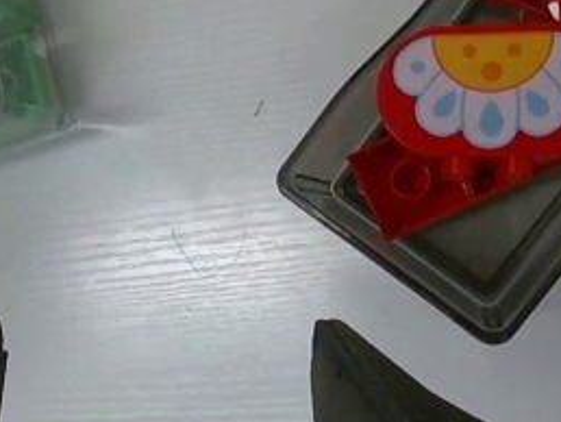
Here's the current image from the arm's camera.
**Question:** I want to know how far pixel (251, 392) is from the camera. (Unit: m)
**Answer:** around 0.32 m

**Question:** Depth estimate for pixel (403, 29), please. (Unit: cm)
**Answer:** around 26 cm

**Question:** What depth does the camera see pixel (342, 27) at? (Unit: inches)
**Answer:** around 13 in

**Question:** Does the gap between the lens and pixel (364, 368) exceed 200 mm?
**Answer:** no

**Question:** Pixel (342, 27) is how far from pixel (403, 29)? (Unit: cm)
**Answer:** around 6 cm

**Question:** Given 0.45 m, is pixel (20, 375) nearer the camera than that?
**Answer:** yes

